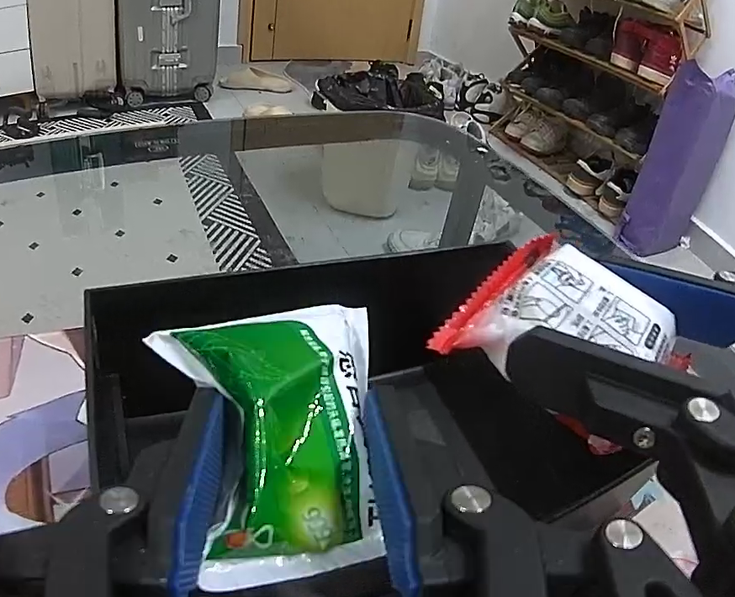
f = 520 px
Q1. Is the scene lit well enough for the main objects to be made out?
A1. Yes, the scene is lit well enough for the main objects to be clearly visible.

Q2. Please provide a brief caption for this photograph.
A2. Robotic grippers handling packets over a box

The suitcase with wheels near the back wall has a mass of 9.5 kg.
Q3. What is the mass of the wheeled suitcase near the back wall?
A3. The wheeled suitcase has a mass of 9.5 kg.

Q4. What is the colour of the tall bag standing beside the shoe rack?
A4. The tall bag beside the shoe rack is purple.

Q5. How far away does the open black box near x=250, y=298 sit from the point where this was shot? Give it in meters.
A5. about 0.18 m

Q6. Tell me the distance from the camera to the shoe rack near x=604, y=11. Give it in meters.
A6. about 1.39 m

